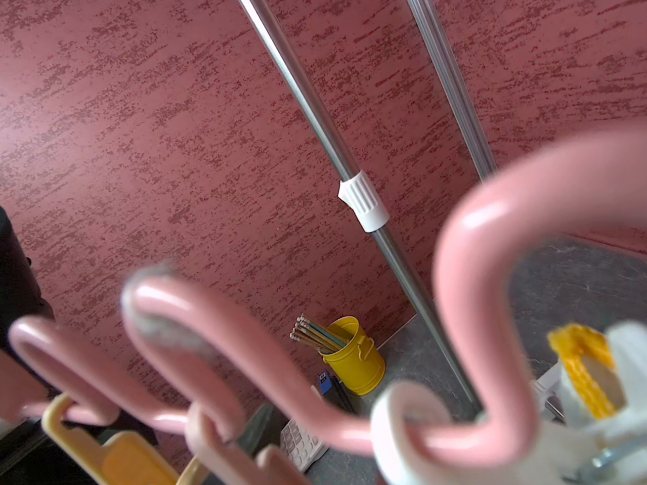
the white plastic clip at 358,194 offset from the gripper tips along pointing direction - 22 centimetres
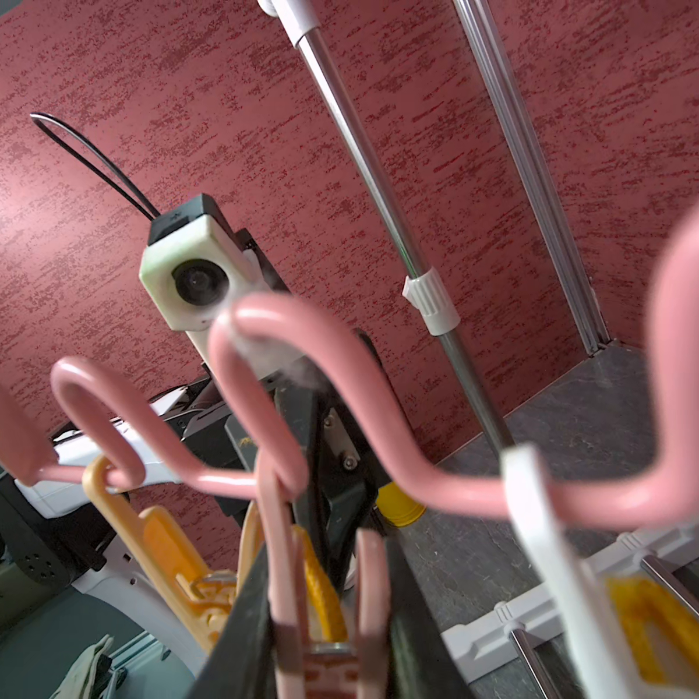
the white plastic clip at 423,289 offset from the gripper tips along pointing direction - 24 centimetres
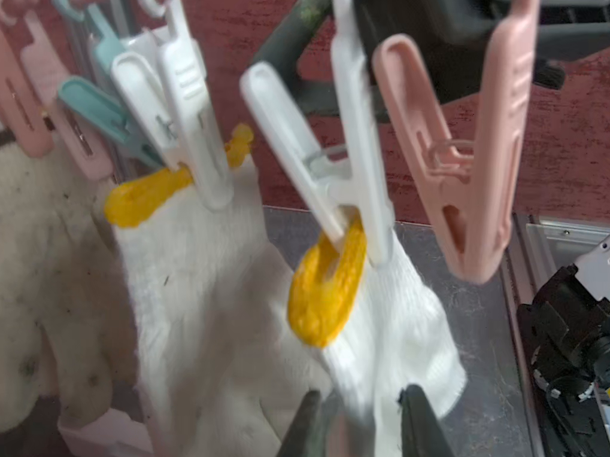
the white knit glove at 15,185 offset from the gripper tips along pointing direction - 12 centimetres
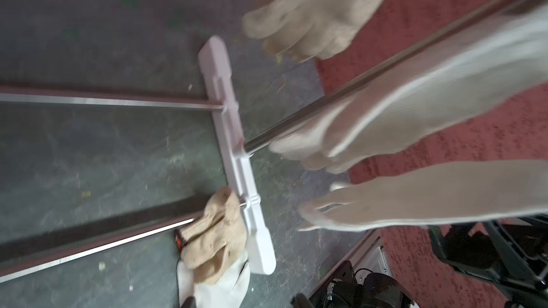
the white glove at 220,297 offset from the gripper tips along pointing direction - 17 centimetres
